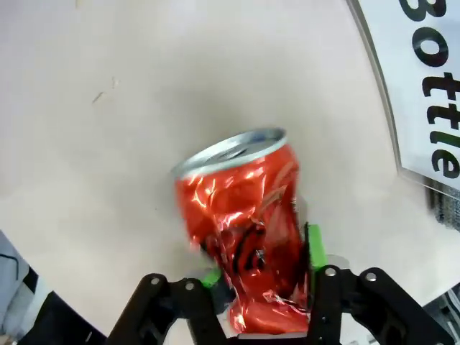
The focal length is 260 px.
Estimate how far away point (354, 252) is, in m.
0.169
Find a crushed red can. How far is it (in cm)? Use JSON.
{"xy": [235, 187], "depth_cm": 11.1}
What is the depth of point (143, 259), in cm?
16.9
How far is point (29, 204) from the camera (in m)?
0.151
